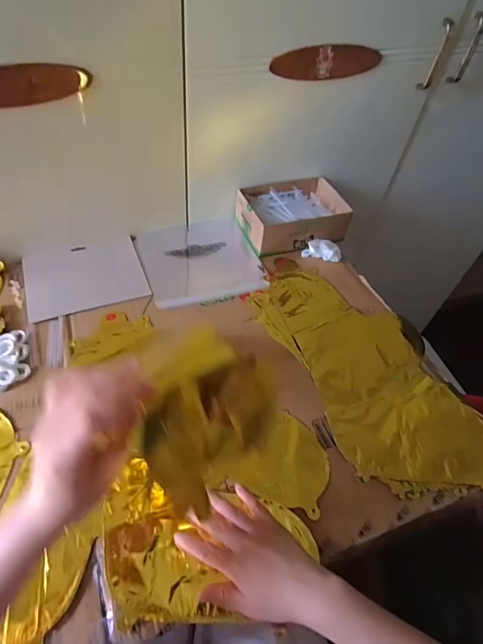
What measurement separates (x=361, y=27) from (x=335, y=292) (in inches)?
16.14

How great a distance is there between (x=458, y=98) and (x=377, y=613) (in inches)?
49.53

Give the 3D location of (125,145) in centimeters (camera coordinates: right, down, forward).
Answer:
(-19.8, -29.7, 63.8)

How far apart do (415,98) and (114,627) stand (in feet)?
2.999

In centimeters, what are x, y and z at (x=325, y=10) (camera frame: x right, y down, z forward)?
(12.3, -47.0, 58.8)

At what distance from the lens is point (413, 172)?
50.47 inches

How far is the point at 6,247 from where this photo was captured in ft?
2.137

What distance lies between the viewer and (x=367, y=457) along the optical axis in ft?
1.679

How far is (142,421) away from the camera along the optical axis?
0.274 m

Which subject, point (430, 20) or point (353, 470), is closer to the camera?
point (353, 470)

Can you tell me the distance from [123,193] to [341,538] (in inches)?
23.68

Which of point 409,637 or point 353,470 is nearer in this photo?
point 409,637

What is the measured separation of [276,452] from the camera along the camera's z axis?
49.5 cm

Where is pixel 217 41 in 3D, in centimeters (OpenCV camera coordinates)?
(-4.2, -44.9, 61.3)

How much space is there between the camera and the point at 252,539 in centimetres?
40.4

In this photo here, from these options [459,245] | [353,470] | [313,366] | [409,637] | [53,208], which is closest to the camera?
[409,637]

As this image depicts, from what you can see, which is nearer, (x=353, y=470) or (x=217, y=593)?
(x=217, y=593)

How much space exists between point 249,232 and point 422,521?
63.5 cm

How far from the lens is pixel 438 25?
0.644 m

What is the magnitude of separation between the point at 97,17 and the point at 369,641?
85.9 cm

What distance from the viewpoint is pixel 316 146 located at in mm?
761

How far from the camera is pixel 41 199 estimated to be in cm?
62.8

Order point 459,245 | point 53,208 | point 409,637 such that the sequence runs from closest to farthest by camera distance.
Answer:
point 409,637 → point 53,208 → point 459,245
